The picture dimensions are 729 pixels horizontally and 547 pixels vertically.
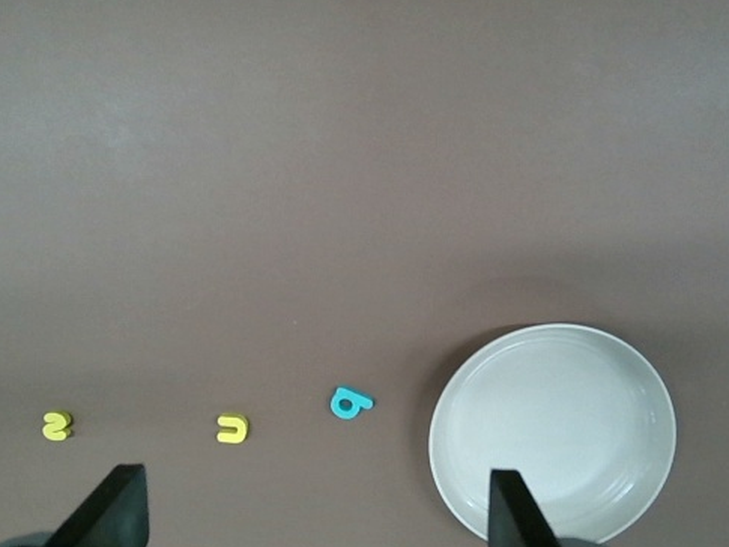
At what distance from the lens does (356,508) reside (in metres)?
0.502

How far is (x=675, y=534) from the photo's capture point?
504mm

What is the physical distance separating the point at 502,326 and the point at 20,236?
1.301 ft

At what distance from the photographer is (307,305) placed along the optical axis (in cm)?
47.2

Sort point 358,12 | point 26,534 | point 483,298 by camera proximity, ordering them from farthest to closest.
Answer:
point 26,534 > point 483,298 > point 358,12

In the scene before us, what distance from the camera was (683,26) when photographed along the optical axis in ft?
1.420

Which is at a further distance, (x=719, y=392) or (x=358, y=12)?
(x=719, y=392)

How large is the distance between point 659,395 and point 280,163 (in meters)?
0.350

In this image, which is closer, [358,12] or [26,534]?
[358,12]

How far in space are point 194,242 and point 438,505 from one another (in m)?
0.303

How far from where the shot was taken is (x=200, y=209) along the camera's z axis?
45.9cm

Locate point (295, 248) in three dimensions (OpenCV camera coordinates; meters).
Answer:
(-0.055, -0.020, 0.464)

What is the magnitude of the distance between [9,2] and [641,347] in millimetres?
564

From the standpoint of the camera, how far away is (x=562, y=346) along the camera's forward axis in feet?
1.538

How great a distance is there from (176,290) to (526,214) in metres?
0.287

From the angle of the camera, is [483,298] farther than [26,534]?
No

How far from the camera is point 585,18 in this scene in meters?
0.433

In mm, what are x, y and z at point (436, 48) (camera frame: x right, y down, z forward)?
(54, -169, 437)

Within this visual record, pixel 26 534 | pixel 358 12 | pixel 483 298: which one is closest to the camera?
pixel 358 12

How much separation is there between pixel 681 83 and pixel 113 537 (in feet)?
1.564

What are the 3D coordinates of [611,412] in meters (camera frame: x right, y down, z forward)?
(0.204, 0.115, 0.480)

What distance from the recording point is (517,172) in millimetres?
452

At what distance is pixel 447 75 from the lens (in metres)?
0.440
